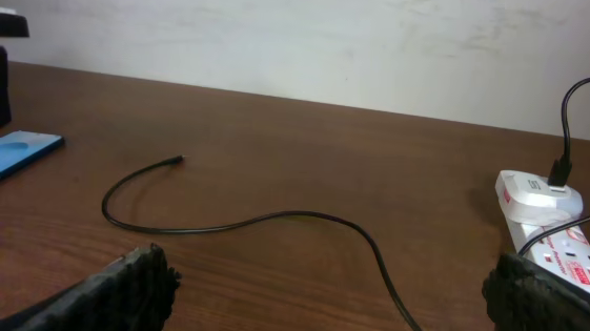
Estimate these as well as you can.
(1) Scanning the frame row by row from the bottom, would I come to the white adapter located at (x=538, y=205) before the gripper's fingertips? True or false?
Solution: False.
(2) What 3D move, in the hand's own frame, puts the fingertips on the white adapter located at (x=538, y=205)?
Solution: Right 7.7 in, then down 4.8 in, then forward 7.9 in.
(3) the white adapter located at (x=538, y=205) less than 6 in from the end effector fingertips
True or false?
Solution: False.
